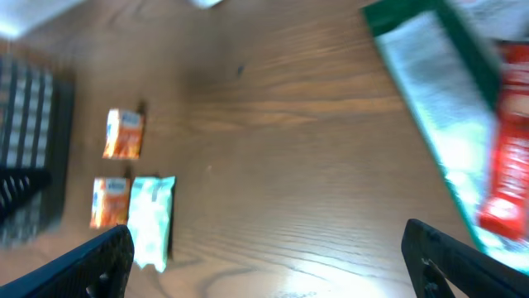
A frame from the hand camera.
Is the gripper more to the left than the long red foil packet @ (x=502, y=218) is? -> yes
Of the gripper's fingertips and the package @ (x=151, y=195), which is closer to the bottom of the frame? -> the gripper's fingertips
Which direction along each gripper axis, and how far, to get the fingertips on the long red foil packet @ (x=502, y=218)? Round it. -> right: 20 cm / down: 7 cm / forward: 10 cm
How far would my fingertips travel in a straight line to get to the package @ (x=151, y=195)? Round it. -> about 36 cm
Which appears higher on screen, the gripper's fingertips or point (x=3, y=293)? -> the gripper's fingertips
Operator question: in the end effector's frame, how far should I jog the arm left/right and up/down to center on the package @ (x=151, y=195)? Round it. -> left: 17 cm / down: 16 cm
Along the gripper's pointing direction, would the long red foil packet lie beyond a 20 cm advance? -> no
